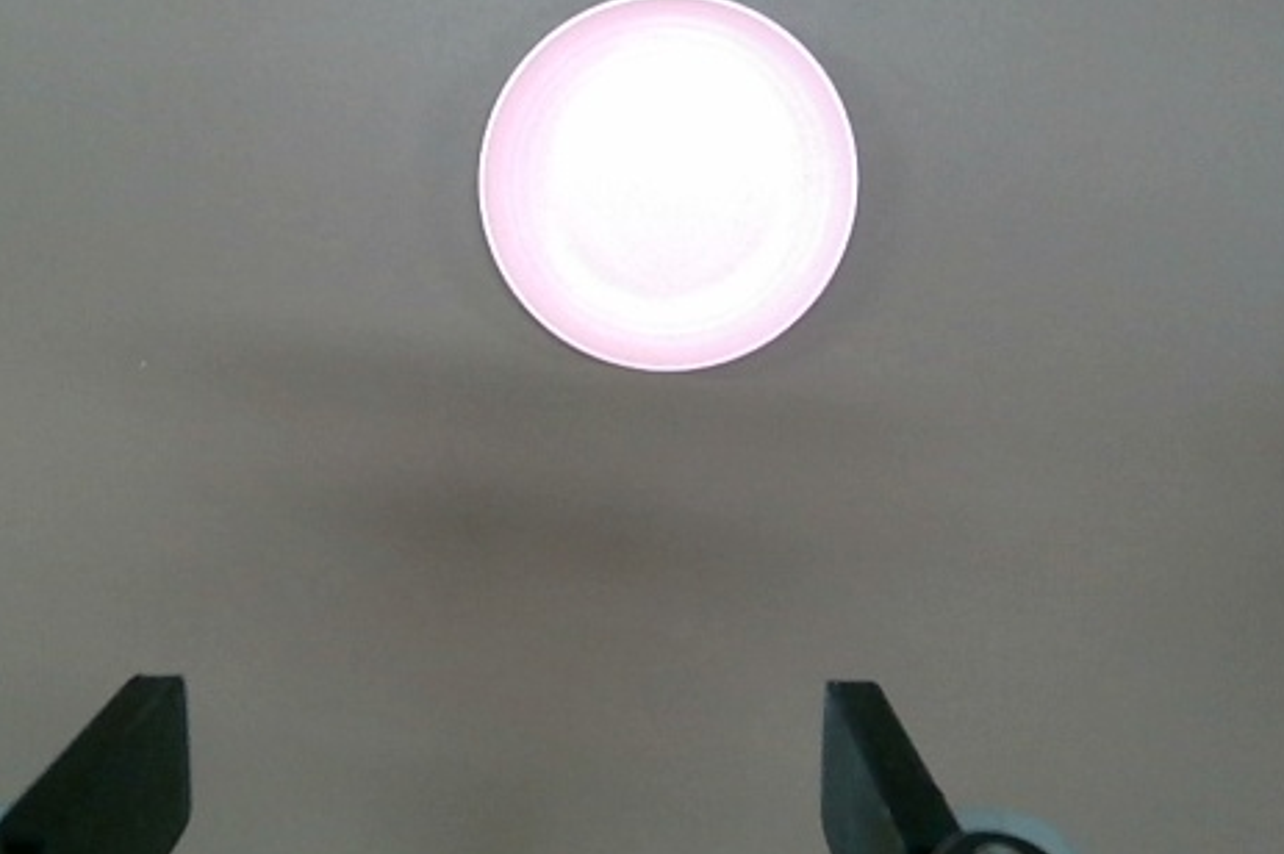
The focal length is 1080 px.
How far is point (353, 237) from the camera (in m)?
0.591
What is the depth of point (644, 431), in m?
0.603
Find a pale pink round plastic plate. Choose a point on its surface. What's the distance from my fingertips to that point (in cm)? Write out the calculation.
Where the fingertips would meet: at (509, 703), depth: about 16.4 cm
Pale pink round plastic plate: at (669, 159), depth: about 57.8 cm
Forward = object depth - fingertip depth = 57.8 - 16.4 = 41.4 cm
Right of the fingertips: about 6.0 cm
Down from the fingertips: about -13.6 cm
Straight-line distance = sqrt(forward^2 + right^2 + down^2) = sqrt(41.4^2 + 6.0^2 + (-13.6)^2) = 44.0 cm
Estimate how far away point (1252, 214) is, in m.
0.576
